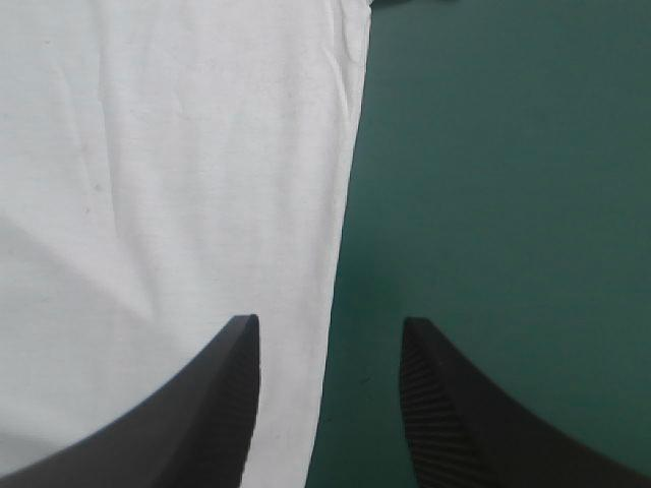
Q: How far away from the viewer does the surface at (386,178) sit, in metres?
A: 0.307 metres
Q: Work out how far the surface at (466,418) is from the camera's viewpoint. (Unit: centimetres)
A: 7.7 centimetres
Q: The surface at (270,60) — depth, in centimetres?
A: 31.0 centimetres
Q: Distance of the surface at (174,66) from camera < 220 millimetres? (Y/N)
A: N
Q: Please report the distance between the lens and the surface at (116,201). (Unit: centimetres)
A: 30.8 centimetres
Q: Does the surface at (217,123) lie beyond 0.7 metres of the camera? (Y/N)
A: N
